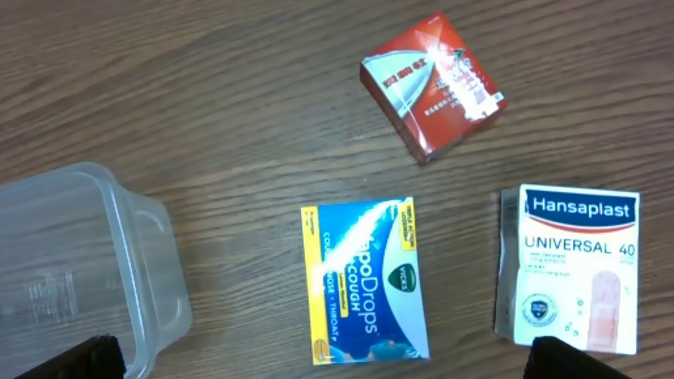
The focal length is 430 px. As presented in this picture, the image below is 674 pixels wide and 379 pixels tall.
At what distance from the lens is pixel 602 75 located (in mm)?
342

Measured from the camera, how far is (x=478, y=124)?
0.315 m

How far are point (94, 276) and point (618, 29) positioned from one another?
0.462 m

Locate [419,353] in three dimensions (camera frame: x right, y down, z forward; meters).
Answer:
(0.057, 0.113, 0.291)

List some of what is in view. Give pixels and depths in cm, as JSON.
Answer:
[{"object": "white Hansaplast plaster box", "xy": [567, 269], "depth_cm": 28.3}, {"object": "red packet", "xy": [433, 85], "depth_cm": 31.5}]

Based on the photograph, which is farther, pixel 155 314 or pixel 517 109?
pixel 517 109

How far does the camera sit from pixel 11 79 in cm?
36.1

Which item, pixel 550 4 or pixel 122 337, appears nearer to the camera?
pixel 122 337

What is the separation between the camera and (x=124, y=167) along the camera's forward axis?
34.6cm

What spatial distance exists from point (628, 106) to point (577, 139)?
0.154 ft

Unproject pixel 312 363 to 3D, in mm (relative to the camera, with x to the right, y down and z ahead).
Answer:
(-19, 133, 318)

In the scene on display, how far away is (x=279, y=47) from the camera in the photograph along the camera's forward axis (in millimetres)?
355

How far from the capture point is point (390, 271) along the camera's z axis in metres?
0.296

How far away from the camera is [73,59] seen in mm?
361

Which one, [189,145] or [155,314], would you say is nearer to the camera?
[155,314]

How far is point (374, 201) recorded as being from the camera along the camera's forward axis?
30.4 cm

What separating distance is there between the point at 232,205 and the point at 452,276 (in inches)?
7.08

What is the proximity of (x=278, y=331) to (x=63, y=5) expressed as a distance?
34.0cm
